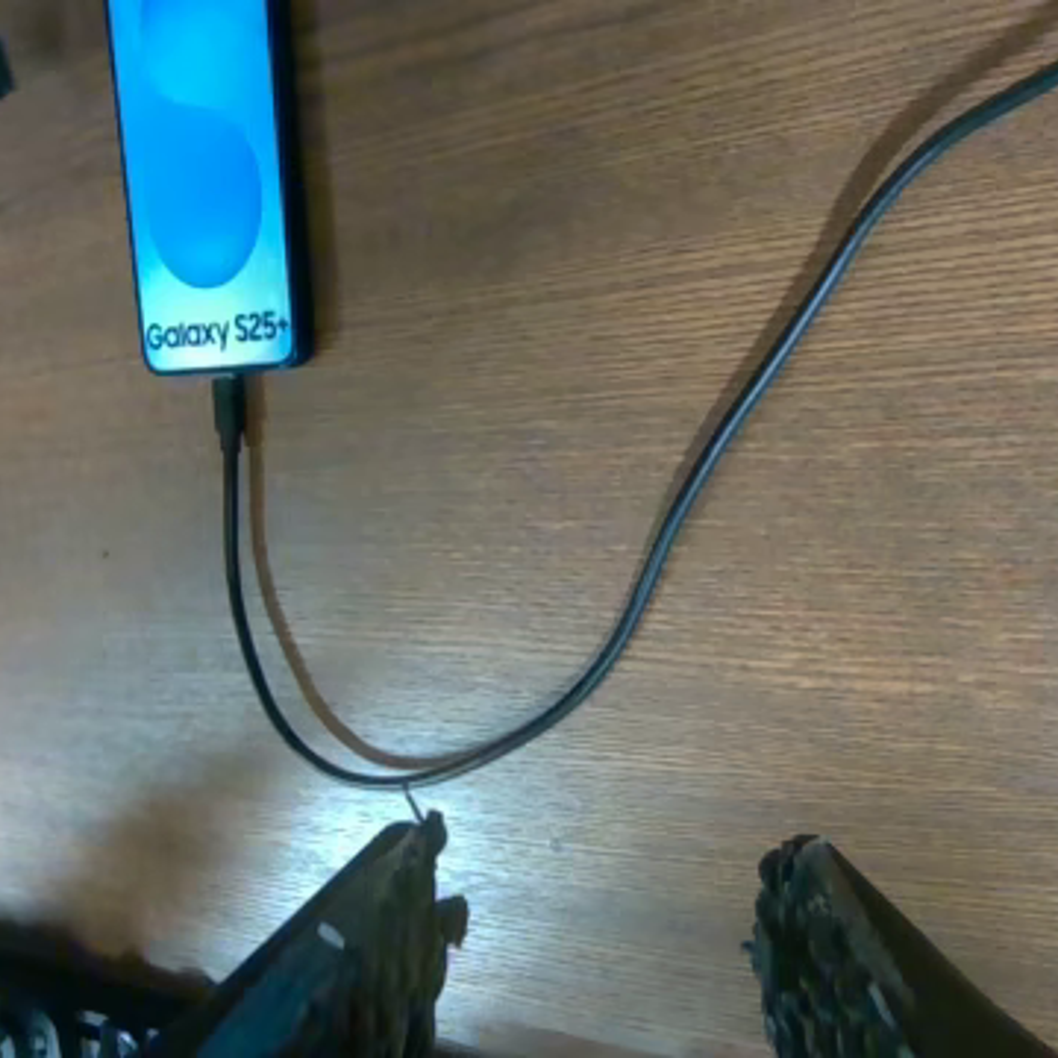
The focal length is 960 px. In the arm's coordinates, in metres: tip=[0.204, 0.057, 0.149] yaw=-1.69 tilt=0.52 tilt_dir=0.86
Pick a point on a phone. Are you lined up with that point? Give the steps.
Phone: at (198, 48)
Spot straight below the gripper: (893, 585)
Gap right in the picture ~ -0.220 m
Gap up in the picture ~ 0.155 m
Picture right, in the arm's axes = (cos(yaw), sin(yaw)) = (cos(-1.69), sin(-1.69)) = (-0.119, -0.993)
Picture up, in the arm's axes = (-sin(yaw), cos(yaw)) = (0.993, -0.119)
Move = gap right * picture right + gap up * picture up = -0.220 * (-0.119, -0.993) + 0.155 * (0.993, -0.119) = (0.180, 0.200) m
Goal = tip + move = (0.204, 0.057) + (0.180, 0.200) = (0.384, 0.257) m
Distance to move = sqrt(0.180**2 + 0.200**2) = 0.269 m
Lined up (within 0.02 m)? 0.269 >= 0.02, so no
